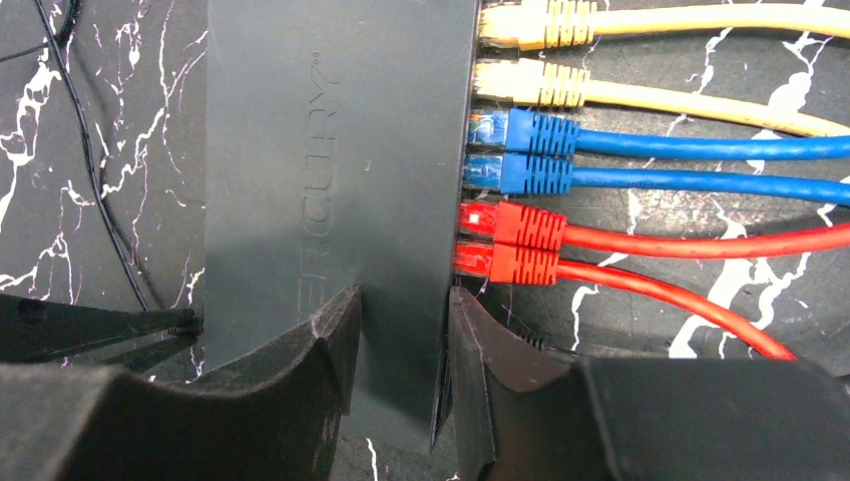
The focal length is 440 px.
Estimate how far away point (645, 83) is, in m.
0.139
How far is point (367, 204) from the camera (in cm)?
14.5
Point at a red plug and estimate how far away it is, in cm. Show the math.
Position in the image: (517, 224)
Opposite edges: (459, 216), (564, 231)
Span in pixels = √((564 - 459)² + (231 - 216)²) = 106 px
Actual span ≈ 3.3 cm
Depth = focal length × actual span / span in pixels = 440 × 3.3 / 106 = 13.7 cm
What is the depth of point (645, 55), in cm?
13.7
